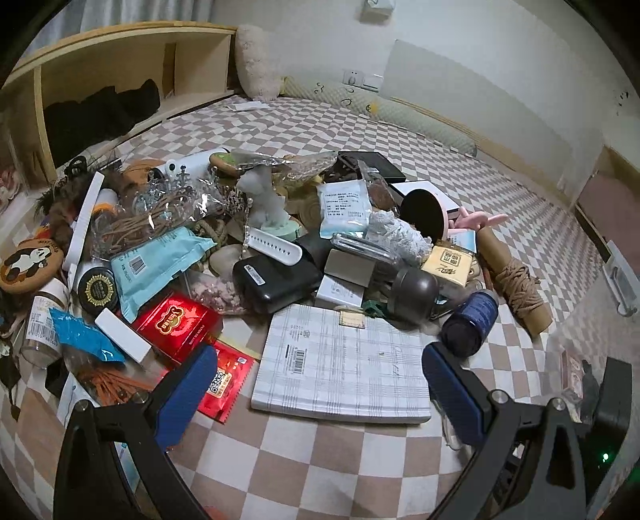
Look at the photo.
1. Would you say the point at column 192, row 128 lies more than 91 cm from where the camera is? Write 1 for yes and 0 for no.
0
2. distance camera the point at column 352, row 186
31.4 cm
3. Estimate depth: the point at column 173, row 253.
18.7 cm
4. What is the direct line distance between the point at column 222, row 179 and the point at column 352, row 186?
16.7 cm
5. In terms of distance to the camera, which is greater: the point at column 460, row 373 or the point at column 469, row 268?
the point at column 469, row 268
